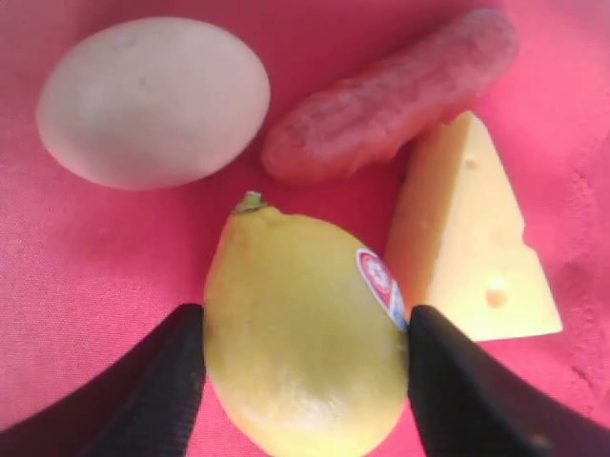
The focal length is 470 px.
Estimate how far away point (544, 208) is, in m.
0.17
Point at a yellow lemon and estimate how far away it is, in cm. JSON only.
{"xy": [305, 333], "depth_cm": 10.0}
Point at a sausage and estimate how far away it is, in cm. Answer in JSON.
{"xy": [391, 95], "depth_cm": 13.6}
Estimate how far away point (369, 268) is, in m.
0.11
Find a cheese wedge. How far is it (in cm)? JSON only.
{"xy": [472, 239], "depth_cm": 13.6}
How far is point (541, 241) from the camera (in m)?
0.17
